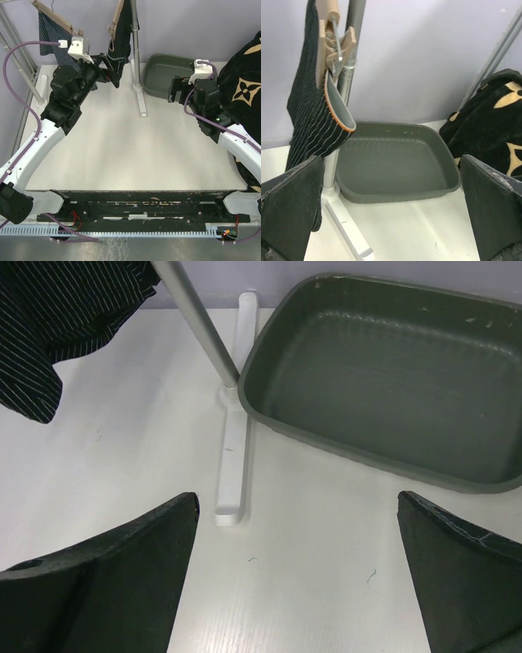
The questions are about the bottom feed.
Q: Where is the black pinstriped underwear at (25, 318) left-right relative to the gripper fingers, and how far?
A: 8.2 in to the left
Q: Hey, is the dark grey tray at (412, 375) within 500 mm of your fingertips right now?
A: yes
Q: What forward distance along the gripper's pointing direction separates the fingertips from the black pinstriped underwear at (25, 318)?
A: approx. 6.7 in
